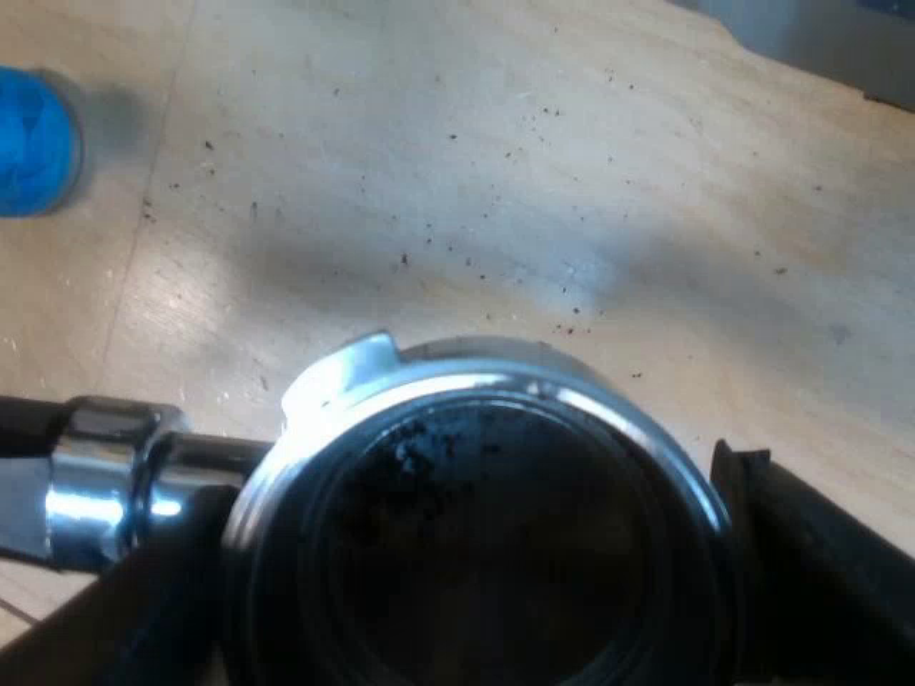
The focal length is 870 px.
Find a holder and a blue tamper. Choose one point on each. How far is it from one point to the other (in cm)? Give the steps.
Holder: at (501, 365), depth: about 10.3 cm
Blue tamper: at (29, 136), depth: about 29.1 cm
Offset across the image: about 16.7 cm
Depth offset = 29.1 - 10.3 = 18.8 cm
Straight-line distance = sqrt(offset across the image^2 + depth offset^2) = sqrt(16.7^2 + 18.8^2) = 25.1 cm
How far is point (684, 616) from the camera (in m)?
0.109
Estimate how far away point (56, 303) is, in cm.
31.2
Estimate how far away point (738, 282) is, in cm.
25.2
